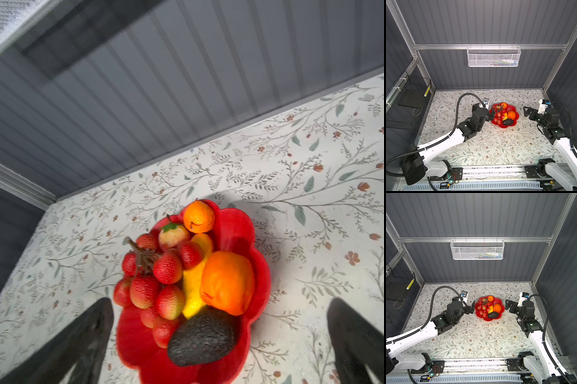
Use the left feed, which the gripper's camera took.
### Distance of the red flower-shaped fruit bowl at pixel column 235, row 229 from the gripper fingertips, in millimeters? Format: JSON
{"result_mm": 253}

